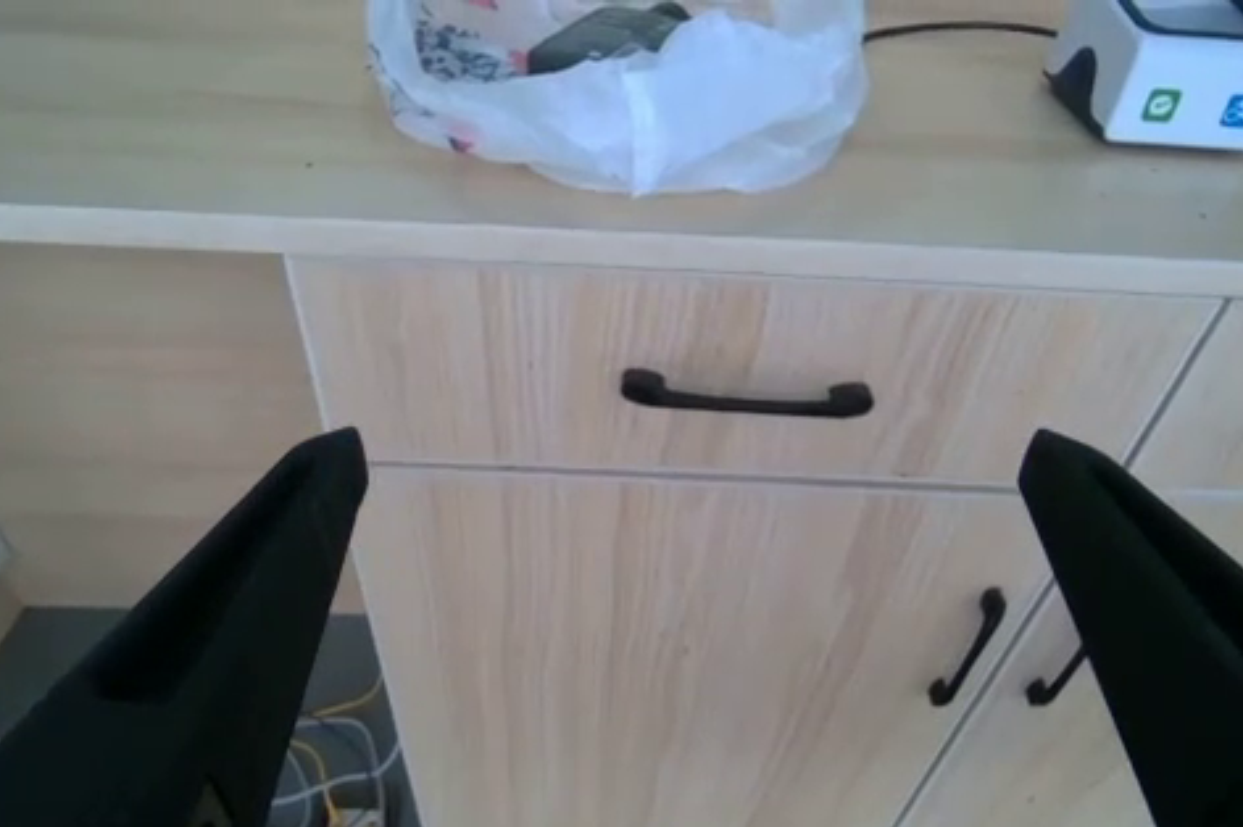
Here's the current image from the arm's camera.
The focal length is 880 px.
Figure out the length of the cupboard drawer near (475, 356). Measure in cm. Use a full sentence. The span of the cupboard drawer near (475, 356) along its longest direction is 44.5 cm.
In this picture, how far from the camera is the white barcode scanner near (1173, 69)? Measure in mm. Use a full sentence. The camera sees the white barcode scanner near (1173, 69) at a depth of 480 mm.
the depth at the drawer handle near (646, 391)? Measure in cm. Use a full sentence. The camera is separated from the drawer handle near (646, 391) by 44.5 cm.
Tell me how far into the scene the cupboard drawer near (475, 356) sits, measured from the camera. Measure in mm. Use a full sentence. The camera sees the cupboard drawer near (475, 356) at a depth of 444 mm.
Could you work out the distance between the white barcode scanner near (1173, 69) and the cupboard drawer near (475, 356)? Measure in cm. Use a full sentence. The straight-line distance between the white barcode scanner near (1173, 69) and the cupboard drawer near (475, 356) is 41.1 cm.
